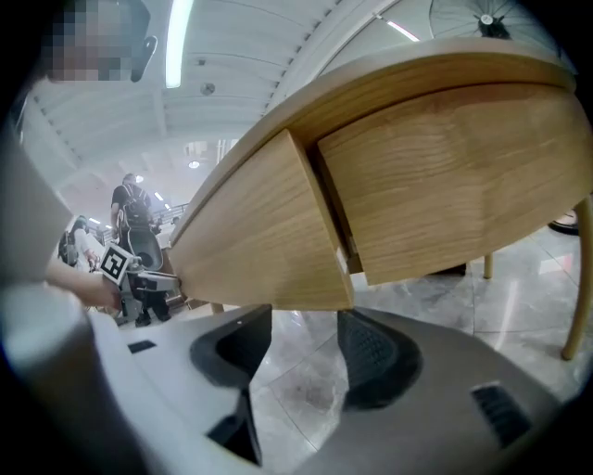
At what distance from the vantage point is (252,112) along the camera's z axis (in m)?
2.163

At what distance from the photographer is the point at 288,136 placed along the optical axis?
77 mm

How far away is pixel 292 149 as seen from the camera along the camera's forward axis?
0.078 m

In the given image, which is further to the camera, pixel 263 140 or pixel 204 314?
pixel 204 314

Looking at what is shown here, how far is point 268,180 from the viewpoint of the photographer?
0.089 m

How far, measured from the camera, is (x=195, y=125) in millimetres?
1772

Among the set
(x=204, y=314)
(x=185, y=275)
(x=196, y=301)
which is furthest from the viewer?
(x=196, y=301)

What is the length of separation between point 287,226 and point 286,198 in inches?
0.71

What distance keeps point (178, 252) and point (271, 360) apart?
0.447 metres

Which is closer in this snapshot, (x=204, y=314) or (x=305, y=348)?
(x=305, y=348)

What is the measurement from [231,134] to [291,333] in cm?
330.8

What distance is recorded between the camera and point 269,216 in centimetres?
9.5

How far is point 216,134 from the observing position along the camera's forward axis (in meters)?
2.065

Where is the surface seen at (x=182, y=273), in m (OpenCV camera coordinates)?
(-0.255, 0.080, 0.237)

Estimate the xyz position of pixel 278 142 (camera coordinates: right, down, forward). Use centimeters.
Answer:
(-1.6, -6.1, 8.1)

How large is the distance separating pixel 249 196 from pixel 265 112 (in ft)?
11.236

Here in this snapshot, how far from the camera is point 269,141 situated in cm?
8.5

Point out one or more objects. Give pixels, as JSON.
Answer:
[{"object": "apron", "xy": [463, 177]}]
